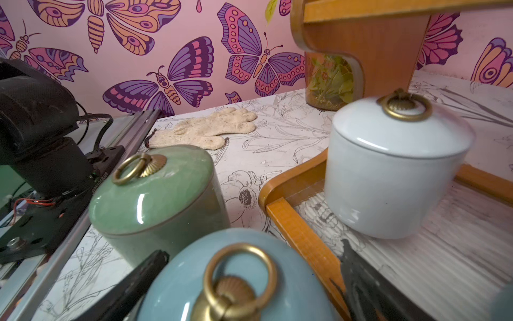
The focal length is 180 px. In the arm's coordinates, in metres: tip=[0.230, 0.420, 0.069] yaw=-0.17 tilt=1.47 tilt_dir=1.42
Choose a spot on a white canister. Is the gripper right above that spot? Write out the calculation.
White canister: pixel (401, 143)
Going straight down, the gripper lands at: (262, 310)
Gap right in the image ≈ 0.085 m
Gap up in the image ≈ 0.034 m
Image right, in the arm's axes = (cos(yaw), sin(yaw)) = (cos(-0.17), sin(-0.17)) = (0.986, -0.169)
Image up, in the arm's axes = (-sin(yaw), cos(yaw)) = (0.169, 0.986)
Move = gap right × image right + gap up × image up = 0.085 × (0.986, -0.169) + 0.034 × (0.169, 0.986) = (0.090, 0.019) m
New position = tip + move = (0.230, 0.420) + (0.090, 0.019) = (0.320, 0.439) m
Distance to move = √(0.090² + 0.019²) = 0.092 m
Lined up (within 0.02 m)? 0.092 ≥ 0.02, so no
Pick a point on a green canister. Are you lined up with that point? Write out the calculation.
Green canister: pixel (157, 207)
Going straight down, the gripper lands at: (262, 310)
Gap right in the image ≈ -0.051 m
Gap up in the image ≈ 0.017 m
Image right, in the arm's axes = (cos(yaw), sin(yaw)) = (cos(-0.17), sin(-0.17)) = (0.986, -0.169)
Image up, in the arm's axes = (-sin(yaw), cos(yaw)) = (0.169, 0.986)
Move = gap right × image right + gap up × image up = -0.051 × (0.986, -0.169) + 0.017 × (0.169, 0.986) = (-0.047, 0.025) m
New position = tip + move = (0.230, 0.420) + (-0.047, 0.025) = (0.183, 0.445) m
Distance to move = √((-0.047)² + 0.025²) = 0.053 m
Lined up (within 0.02 m)? 0.053 ≥ 0.02, so no
